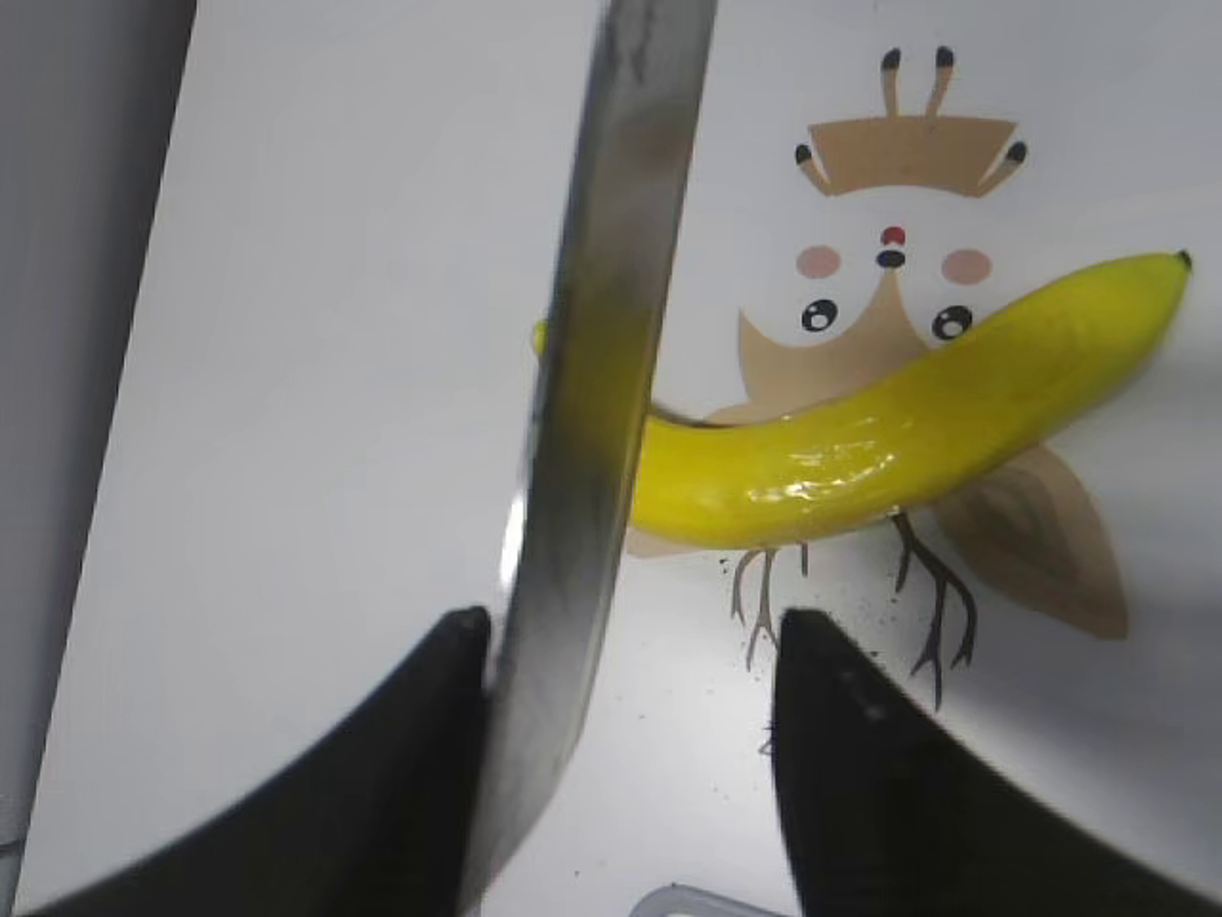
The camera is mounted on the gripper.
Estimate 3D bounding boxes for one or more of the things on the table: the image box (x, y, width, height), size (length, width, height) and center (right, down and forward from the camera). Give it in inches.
yellow banana: [632, 252, 559, 296], [6.1, 1.8, 1.5], [3.2, -0.4, 10.2] in

